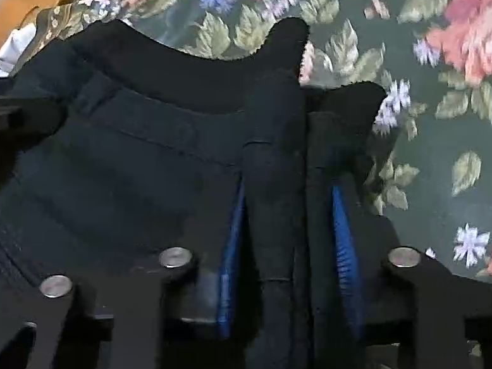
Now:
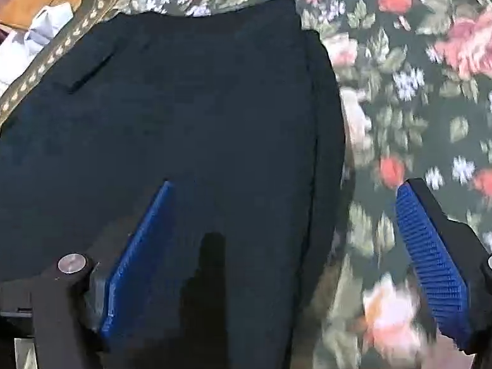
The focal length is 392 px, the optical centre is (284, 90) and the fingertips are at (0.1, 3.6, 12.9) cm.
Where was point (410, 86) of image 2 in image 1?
[388, 110]
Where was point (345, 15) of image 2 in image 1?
[298, 6]
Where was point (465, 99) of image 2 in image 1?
[476, 118]
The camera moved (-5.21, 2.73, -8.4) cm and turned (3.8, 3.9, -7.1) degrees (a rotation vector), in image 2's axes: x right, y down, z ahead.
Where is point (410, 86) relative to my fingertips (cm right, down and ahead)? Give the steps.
Same point in image 1: (388, 110)
Lens distortion: small
Without the rotation = (388, 110) rotated by (-3.8, -3.9, 7.1) degrees = (356, 147)
Shift in y = 147 - 86 = 61 px
Pixels from centre = 147 - 90 = 57 px
Depth = (focal length * move down - pixels from centre * move ahead) / shift = (392 * 2.73 - 57 * (-8.4)) / 61 = (1070.16 - (-478.8)) / 61 = 1548.96 / 61 = 25.4 cm
Right of the camera ≈ 8.4 cm
Down from the camera ≈ -0.3 cm
Offset = (right, down, depth) - fingertips = (8.4, -0.3, 25.4) - (0.1, 3.6, 12.9) = (8.3, -3.9, 12.5) cm
Between the fingers? no
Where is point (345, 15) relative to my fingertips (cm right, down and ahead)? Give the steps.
Same point in image 1: (298, 6)
Lens distortion: small
Without the rotation = (298, 6) rotated by (-3.8, -3.9, 7.1) degrees = (280, 34)
Shift in x = 280 - 345 = -65 px
Pixels from centre = 280 - 284 = -4 px
Depth = (focal length * move right - pixels from centre * move ahead) / shift = (392 * (-5.21) - (-4) * (-8.4)) / (-65) = (-2042.32 - 33.6) / (-65) = -2075.92 / (-65) = 31.9 cm
Right of the camera ≈ 5.1 cm
Down from the camera ≈ -6.2 cm
Offset = (right, down, depth) - fingertips = (5.1, -6.2, 31.9) - (0.1, 3.6, 12.9) = (5.0, -9.8, 19.0) cm
Between the fingers? no
